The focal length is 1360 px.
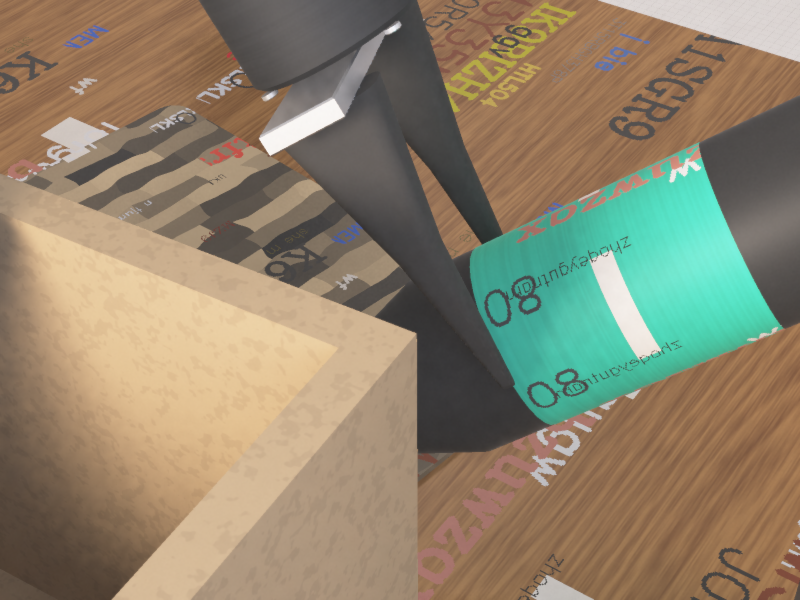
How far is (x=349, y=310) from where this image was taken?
0.300 meters

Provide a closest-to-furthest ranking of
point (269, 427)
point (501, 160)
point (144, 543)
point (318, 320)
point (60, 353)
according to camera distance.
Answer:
point (269, 427) < point (318, 320) < point (60, 353) < point (144, 543) < point (501, 160)

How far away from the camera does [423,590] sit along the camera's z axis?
1.488 feet

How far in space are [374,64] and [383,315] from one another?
0.078 m

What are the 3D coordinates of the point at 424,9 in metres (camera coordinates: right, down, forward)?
(0.014, -0.161, 0.751)

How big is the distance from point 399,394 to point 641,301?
0.357 feet

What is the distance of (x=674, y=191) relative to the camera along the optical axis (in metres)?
0.380

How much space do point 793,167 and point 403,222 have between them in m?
0.106

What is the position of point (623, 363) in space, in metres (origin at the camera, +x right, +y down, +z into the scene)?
(0.064, 0.018, 0.390)

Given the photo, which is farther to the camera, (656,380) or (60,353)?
(656,380)

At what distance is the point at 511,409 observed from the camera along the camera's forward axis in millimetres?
402

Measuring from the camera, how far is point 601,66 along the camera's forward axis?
704 millimetres

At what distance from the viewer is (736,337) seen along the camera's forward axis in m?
0.386

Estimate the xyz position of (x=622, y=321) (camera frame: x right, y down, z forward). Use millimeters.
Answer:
(63, 6, 382)

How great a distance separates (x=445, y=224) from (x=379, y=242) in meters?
0.240

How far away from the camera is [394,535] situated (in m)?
0.324

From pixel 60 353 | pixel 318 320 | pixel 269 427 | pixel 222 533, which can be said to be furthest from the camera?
pixel 60 353

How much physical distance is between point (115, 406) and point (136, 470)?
0.92 inches

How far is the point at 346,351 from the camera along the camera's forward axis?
0.950 ft

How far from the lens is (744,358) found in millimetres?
537

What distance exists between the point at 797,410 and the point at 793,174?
174 mm

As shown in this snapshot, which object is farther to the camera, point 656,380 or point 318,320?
point 656,380
